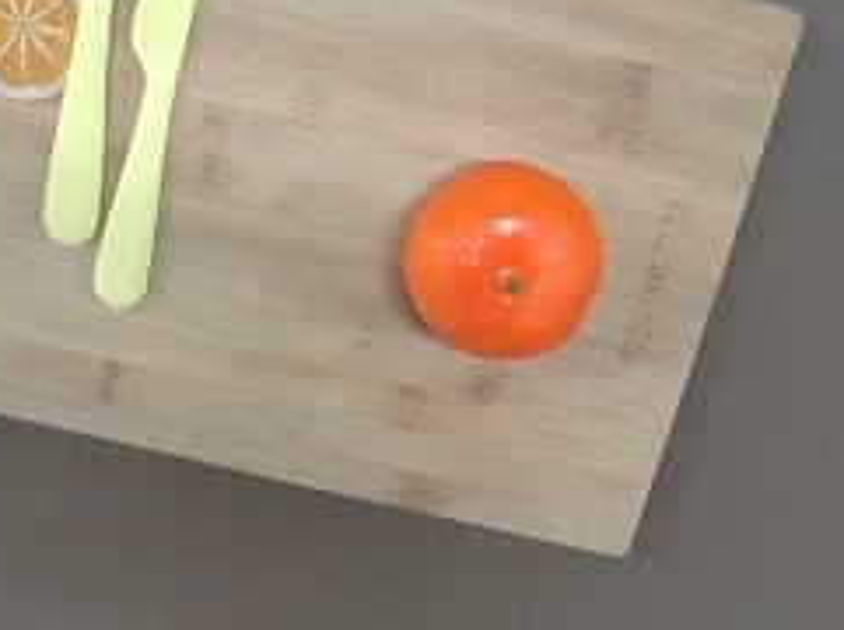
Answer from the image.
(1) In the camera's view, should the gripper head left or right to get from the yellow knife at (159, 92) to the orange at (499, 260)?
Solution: right
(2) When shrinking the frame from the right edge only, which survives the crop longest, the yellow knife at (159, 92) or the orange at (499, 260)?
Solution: the yellow knife
